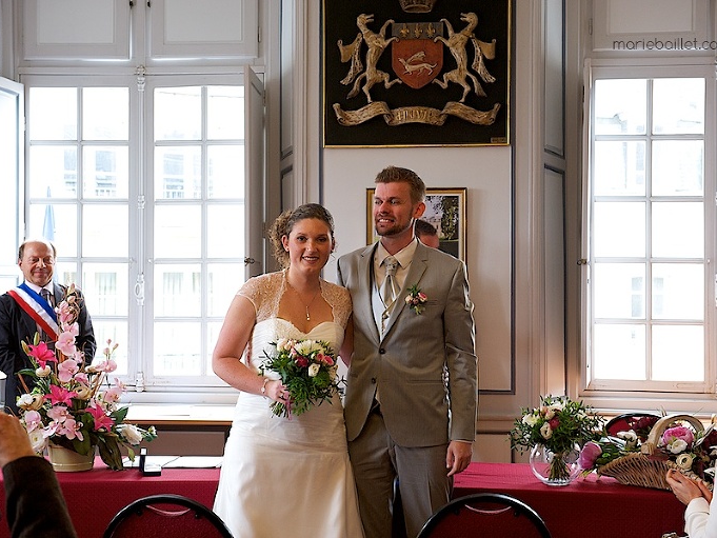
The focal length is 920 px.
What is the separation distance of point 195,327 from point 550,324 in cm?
232

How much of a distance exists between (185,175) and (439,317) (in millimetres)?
3341

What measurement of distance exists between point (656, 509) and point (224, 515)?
1.43 meters

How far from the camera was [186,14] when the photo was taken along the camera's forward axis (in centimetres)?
623

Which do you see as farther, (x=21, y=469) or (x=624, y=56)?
(x=624, y=56)

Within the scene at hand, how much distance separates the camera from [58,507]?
1324mm

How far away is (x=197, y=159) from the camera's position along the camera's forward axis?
6170 mm

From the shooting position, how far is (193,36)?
622 centimetres

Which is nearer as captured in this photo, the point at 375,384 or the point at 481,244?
the point at 375,384

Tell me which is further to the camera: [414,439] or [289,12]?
[289,12]

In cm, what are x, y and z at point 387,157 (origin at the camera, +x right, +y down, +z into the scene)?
(18, -68, 564)

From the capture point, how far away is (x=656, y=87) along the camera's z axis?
6.02 m

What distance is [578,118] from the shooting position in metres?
6.08

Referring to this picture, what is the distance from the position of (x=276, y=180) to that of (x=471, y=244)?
145cm

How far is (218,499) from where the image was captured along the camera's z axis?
3095 mm

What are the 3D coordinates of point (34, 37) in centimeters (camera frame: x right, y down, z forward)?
(-220, -157, 625)

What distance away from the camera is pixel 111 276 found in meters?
6.22

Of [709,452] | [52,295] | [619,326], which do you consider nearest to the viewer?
[709,452]

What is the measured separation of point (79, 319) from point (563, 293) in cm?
303

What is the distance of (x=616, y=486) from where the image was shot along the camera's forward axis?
319 cm

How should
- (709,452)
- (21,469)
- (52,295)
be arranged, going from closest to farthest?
(21,469)
(709,452)
(52,295)

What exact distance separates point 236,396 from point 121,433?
9.11 ft

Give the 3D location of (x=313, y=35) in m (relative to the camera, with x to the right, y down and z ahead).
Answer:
(-0.28, -1.44, 5.69)
